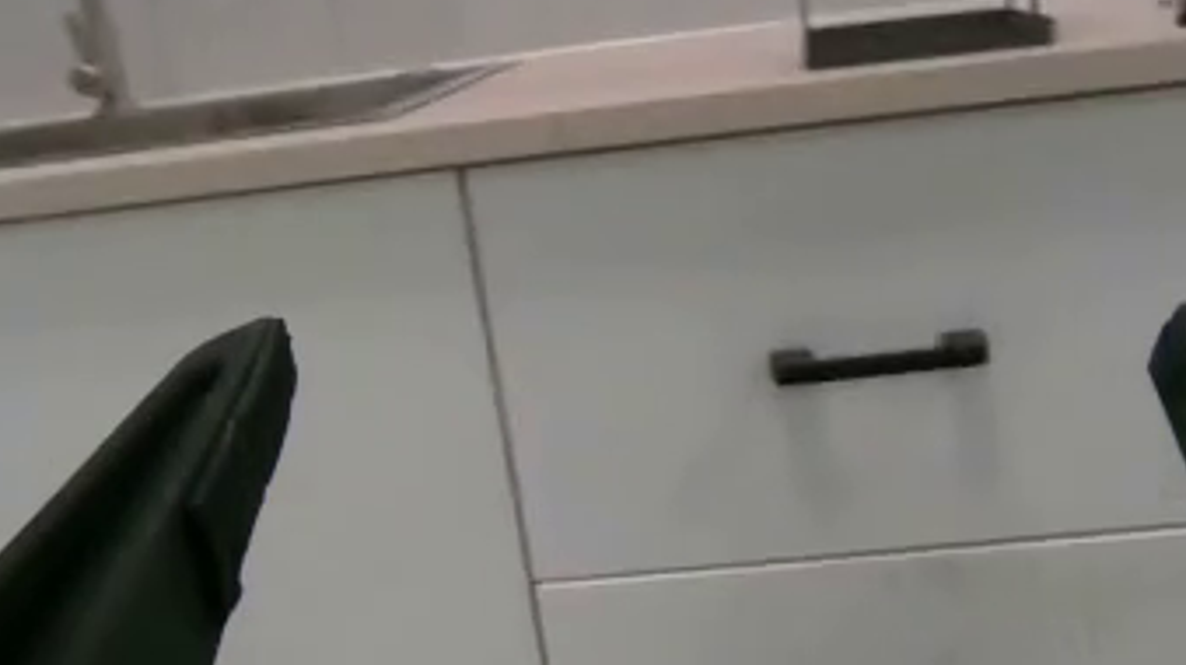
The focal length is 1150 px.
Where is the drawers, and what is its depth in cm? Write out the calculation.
Location: (879, 477)
Edges: (874, 131), (916, 545)
Span in pixels = √((916 − 874)² + (545 − 131)²) = 416 px
Physical span ≈ 20.7 cm
Distance = focal length × physical span ÷ span in pixels = 1150 × 20.7 ÷ 416 = 57.2 cm
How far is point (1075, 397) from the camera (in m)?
0.560
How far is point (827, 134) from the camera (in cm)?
51.9
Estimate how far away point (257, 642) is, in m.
0.623
